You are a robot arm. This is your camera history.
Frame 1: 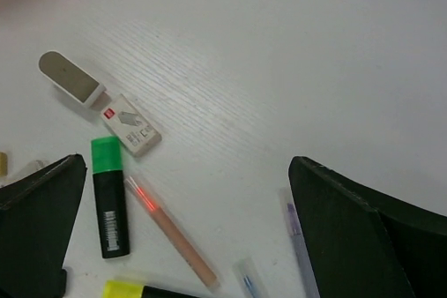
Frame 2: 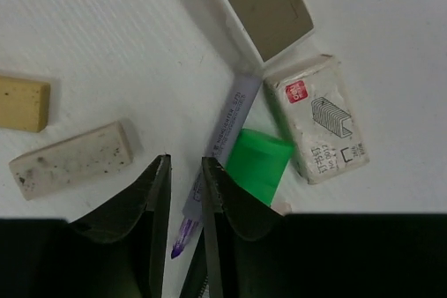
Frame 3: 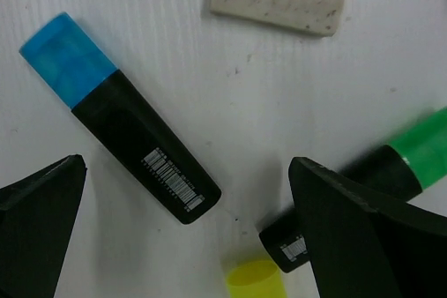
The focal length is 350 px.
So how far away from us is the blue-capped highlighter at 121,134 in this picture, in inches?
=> Roughly 5.7in.
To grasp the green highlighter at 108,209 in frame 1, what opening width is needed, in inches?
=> It measures about 1.0in.
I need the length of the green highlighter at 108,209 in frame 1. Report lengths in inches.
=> around 4.0in
